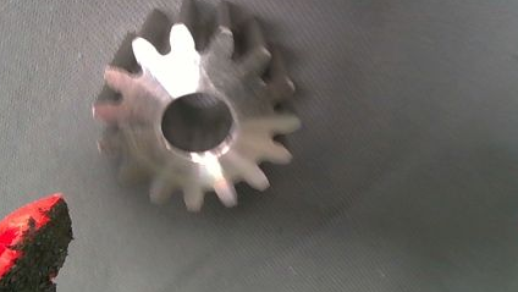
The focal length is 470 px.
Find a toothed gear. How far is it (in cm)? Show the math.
Pixel: (136, 99)
Edge pixels: (121, 161), (277, 54)
Size in pixels = √((277 - 121)² + (161 - 54)²) = 189 px
True size ≈ 4.5 cm
Distance from the camera = focal length · true size / size in pixels = 470 · 4.5 / 189 = 11.2 cm
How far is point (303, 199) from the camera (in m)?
0.139
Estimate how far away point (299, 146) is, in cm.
13.1
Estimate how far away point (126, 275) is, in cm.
14.4
